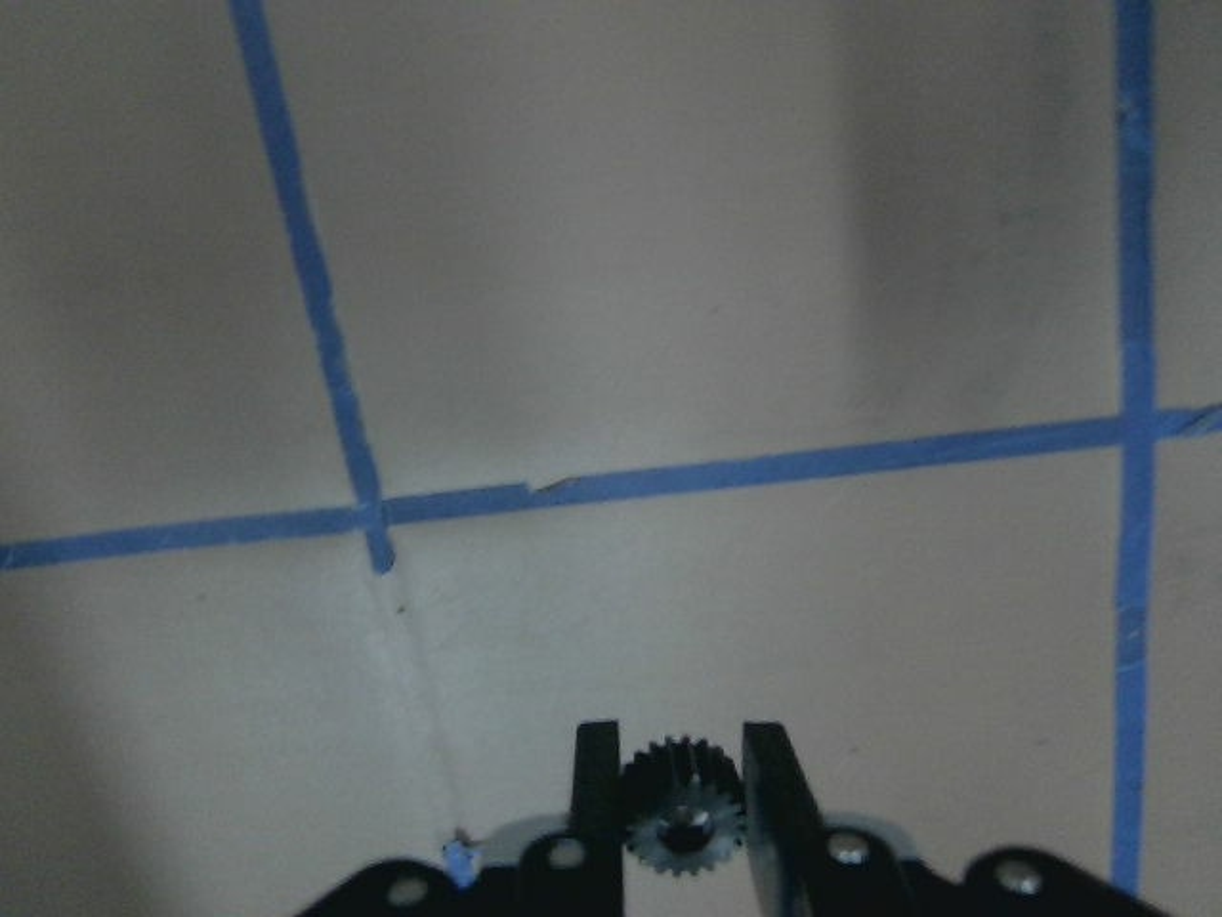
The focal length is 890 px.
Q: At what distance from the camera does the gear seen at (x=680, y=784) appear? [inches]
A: About 5.4 inches from the camera.
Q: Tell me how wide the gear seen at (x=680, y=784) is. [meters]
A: My estimate is 0.018 meters.
